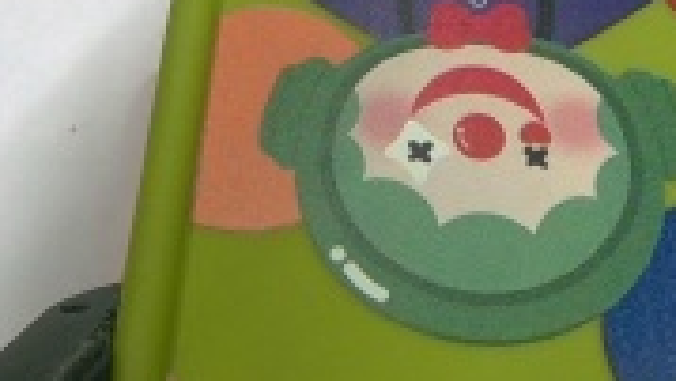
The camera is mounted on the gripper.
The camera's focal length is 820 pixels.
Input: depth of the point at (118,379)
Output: approx. 8.0 centimetres
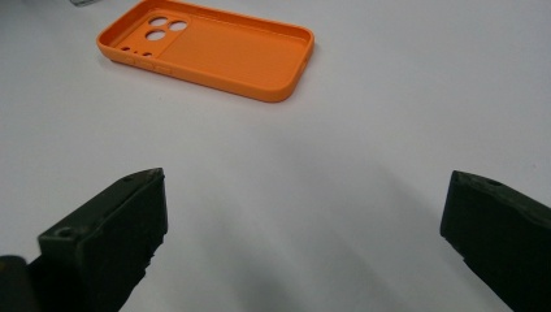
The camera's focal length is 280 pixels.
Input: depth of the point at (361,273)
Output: approx. 12.3 centimetres
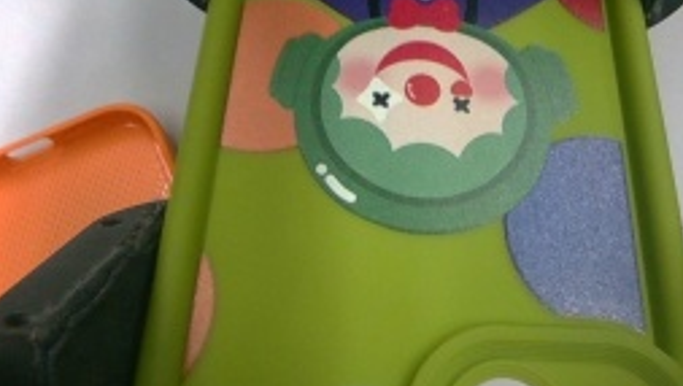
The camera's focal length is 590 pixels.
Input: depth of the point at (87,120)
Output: approx. 18.3 centimetres
